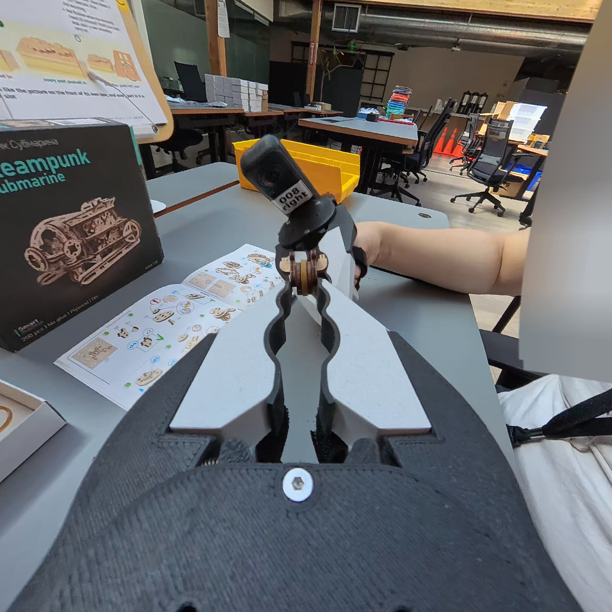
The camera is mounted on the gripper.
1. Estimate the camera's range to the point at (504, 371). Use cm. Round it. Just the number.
52
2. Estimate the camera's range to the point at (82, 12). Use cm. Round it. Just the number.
35
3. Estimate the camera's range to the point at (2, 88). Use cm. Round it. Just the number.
29
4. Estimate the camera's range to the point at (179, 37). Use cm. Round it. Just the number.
461
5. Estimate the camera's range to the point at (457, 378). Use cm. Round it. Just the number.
28
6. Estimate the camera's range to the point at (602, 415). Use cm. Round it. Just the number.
23
